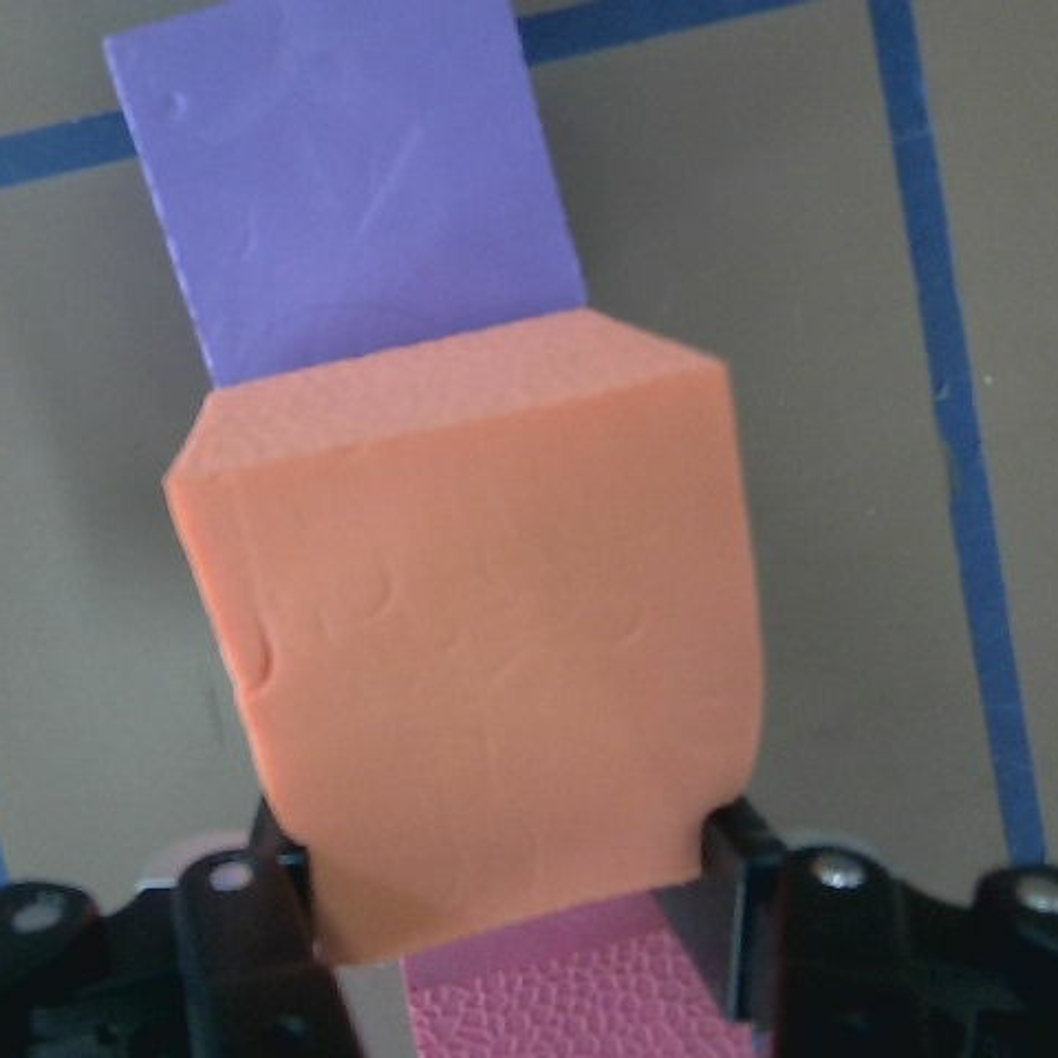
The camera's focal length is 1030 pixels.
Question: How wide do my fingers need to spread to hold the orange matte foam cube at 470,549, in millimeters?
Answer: From the image, the width of the orange matte foam cube at 470,549 is estimated at 60 mm.

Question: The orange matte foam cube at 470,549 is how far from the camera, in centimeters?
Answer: From the viewpoint of this photo, the orange matte foam cube at 470,549 is 11.3 cm away.

